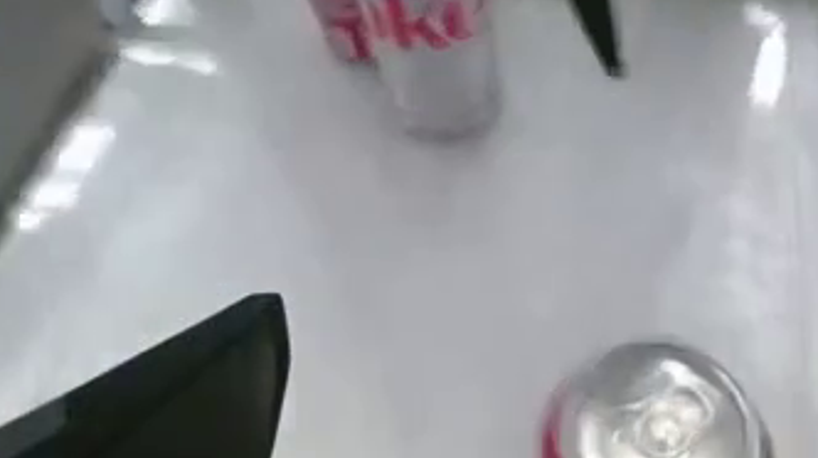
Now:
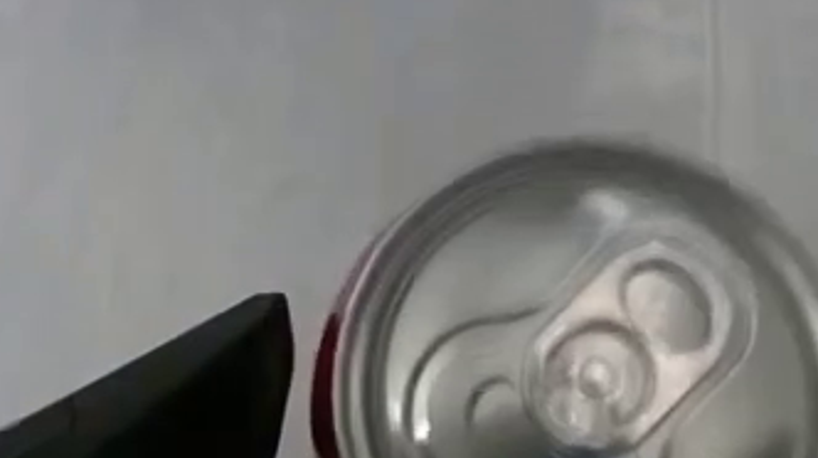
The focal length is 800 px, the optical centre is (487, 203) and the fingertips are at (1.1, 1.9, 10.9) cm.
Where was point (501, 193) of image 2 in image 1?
[616, 364]
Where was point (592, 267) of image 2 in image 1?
[657, 392]
